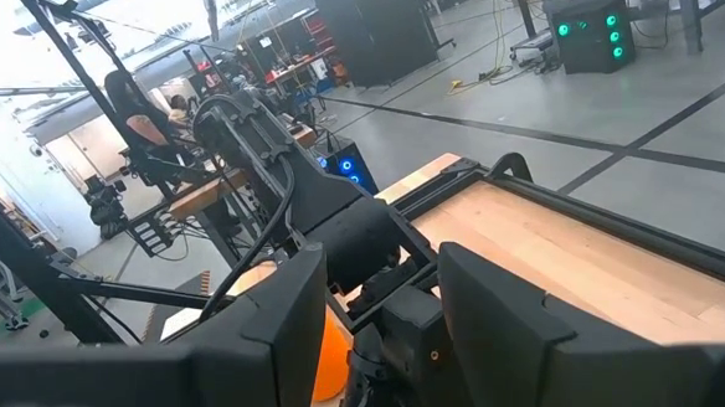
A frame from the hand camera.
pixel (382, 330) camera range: 10.8 inches
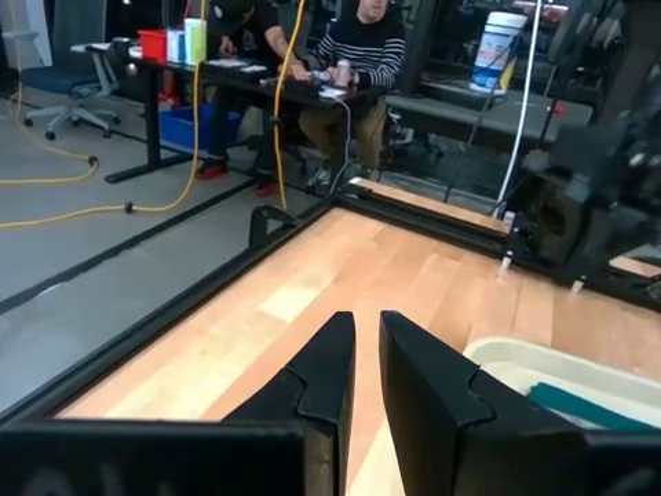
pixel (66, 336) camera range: 64.8 inches
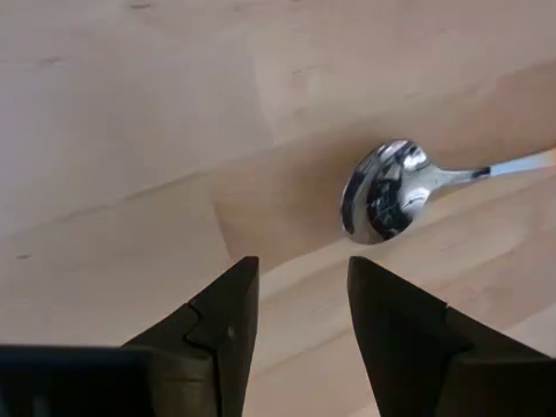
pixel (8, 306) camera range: 4.6 inches
